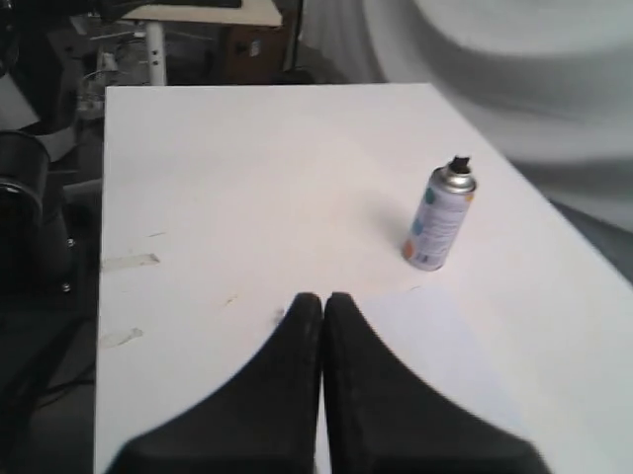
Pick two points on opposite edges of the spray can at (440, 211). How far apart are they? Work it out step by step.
Actual span ≈ 5.3 cm
Edges: (420, 204), (462, 220)
Span in the image = √((462 − 420)² + (220 − 204)²) = 45 px
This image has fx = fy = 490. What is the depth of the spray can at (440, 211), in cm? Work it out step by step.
Depth = focal length × actual span / span in the image = 490 × 5.3 / 45 = 57.7 cm
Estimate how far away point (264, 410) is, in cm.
6.6
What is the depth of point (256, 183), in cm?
75.1
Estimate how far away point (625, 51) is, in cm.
88.0
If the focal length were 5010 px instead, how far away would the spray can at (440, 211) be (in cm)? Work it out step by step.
Depth = focal length × actual span / span in the image = 5010 × 5.3 / 45 = 590.1 cm
